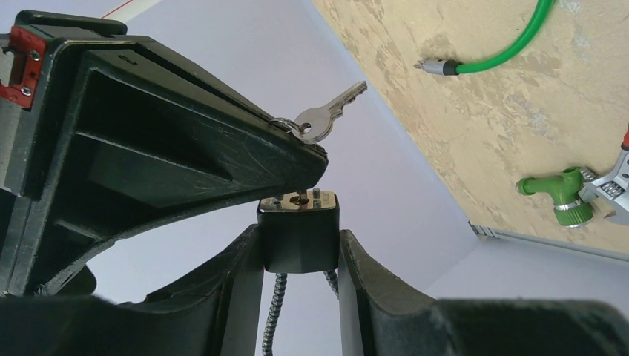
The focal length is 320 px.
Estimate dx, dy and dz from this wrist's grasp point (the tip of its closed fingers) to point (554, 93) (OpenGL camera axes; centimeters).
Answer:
(27.6, 12.4, -21.2)

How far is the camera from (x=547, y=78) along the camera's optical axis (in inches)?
14.04

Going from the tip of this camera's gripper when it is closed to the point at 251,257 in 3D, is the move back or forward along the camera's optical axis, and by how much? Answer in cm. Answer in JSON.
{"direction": "back", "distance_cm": 3.8}

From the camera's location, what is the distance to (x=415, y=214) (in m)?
0.787

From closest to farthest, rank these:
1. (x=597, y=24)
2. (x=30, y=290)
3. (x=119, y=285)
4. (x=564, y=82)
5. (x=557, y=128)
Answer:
(x=30, y=290)
(x=597, y=24)
(x=564, y=82)
(x=557, y=128)
(x=119, y=285)

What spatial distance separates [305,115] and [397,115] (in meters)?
0.642

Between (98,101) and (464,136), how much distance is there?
56.8 centimetres

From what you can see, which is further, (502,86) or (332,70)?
(332,70)

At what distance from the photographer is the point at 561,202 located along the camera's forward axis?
16.67 inches

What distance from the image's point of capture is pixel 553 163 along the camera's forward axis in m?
0.427

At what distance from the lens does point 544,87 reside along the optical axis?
365 millimetres

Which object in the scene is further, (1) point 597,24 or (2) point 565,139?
(2) point 565,139

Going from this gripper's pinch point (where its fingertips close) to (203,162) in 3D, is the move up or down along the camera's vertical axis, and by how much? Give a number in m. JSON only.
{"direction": "up", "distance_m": 0.031}

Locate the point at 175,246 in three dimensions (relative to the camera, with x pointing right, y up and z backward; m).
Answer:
(-0.316, -0.144, -0.695)

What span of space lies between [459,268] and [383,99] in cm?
44.3

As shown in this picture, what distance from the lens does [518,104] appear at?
0.414 meters

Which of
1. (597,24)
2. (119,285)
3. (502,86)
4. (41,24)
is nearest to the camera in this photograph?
(41,24)

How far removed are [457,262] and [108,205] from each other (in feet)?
2.705

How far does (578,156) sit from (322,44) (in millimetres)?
572

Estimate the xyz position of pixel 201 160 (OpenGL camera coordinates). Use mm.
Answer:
(-42, 7, -113)

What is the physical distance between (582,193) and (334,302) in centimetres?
52.0

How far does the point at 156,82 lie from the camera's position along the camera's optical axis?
0.094 metres

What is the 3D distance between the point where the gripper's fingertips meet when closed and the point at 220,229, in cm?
60.5

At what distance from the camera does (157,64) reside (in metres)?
0.109

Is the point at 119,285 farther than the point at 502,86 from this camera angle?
Yes

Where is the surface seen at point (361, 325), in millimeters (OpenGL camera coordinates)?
(9, -32, -70)

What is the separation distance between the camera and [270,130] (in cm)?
11.4
